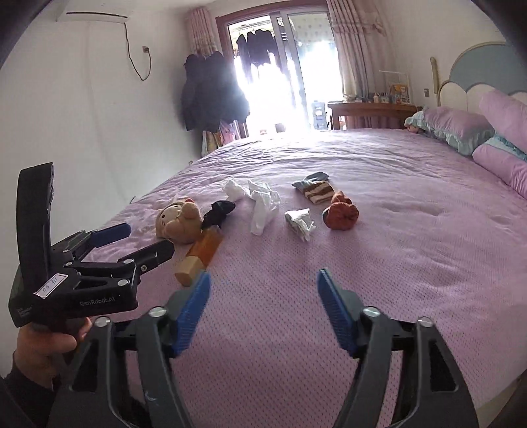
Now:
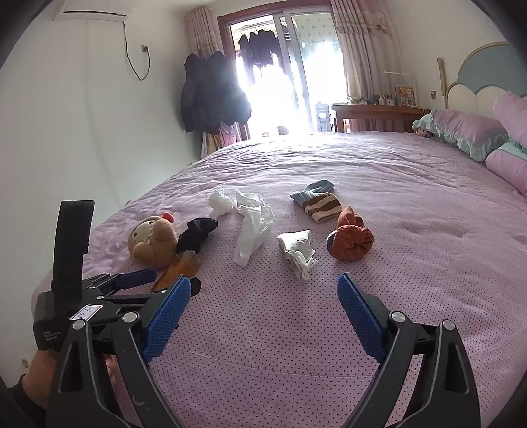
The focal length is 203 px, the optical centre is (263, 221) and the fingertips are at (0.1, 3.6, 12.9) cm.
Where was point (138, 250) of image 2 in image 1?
[169, 227]
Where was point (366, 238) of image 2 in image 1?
[353, 211]
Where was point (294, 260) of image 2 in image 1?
[299, 227]
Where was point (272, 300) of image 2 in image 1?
[284, 256]
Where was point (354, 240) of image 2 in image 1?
[343, 212]
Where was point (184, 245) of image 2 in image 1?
[208, 223]
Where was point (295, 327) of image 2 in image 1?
[302, 273]
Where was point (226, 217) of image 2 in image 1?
[239, 202]
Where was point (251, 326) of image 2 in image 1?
[269, 275]
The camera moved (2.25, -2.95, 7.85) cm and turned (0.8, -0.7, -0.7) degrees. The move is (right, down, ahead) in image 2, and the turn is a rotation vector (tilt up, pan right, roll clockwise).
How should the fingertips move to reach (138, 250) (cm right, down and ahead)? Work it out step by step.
Match in image 1: (169, 227)
Lens distortion: too large to triangulate
Depth: about 25.0 cm
Right of the camera: about -17.9 cm
Down from the camera: about 4.2 cm
From the fingertips = (right, down, depth) - fingertips = (-17.9, 4.2, 25.0) - (0.1, 3.6, 12.9) = (-18.0, 0.6, 12.1) cm
Would closing now pinch that exact spot? no
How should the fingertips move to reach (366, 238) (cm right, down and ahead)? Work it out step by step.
Match in image 1: (353, 211)
Lens distortion: too large to triangulate
Depth: about 22.3 cm
Right of the camera: about 12.6 cm
Down from the camera: about 2.2 cm
From the fingertips = (right, down, depth) - fingertips = (12.6, 2.2, 22.3) - (0.1, 3.6, 12.9) = (12.5, -1.4, 9.4) cm
Would closing now pinch that exact spot? no
